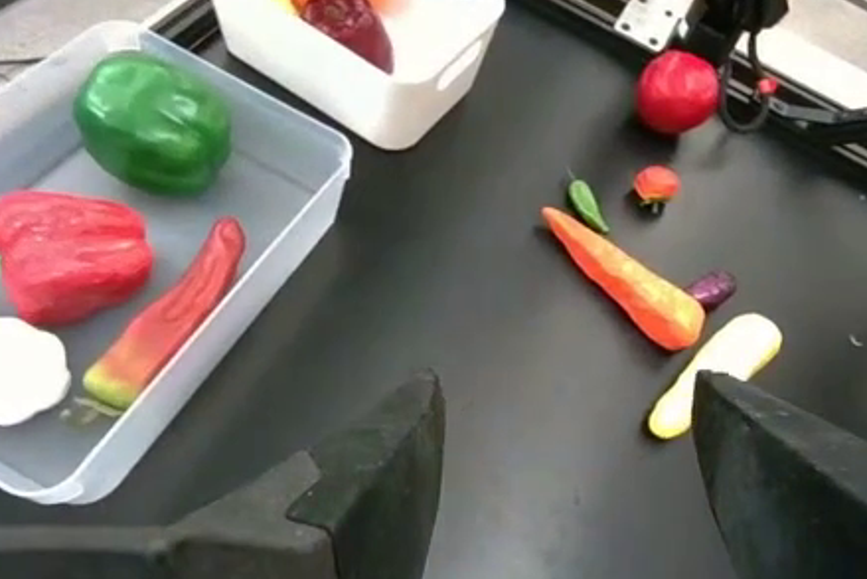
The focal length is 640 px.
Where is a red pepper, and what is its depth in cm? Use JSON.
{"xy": [66, 240], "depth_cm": 34.0}
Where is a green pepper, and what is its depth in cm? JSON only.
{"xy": [149, 111], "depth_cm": 38.0}
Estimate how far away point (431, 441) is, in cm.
9.5
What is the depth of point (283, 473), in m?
0.07
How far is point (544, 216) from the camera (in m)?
0.49
